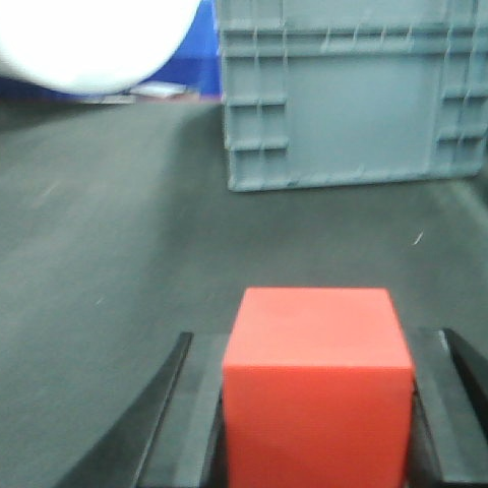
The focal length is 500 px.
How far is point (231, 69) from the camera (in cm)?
69.1
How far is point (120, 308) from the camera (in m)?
0.508
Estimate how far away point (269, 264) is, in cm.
58.4
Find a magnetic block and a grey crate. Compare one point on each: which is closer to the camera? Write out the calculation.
Magnetic block: pixel (320, 368), depth ≈ 8.8 cm
Grey crate: pixel (336, 106), depth ≈ 73.4 cm
Depths: 8.8 < 73.4
Closer: magnetic block
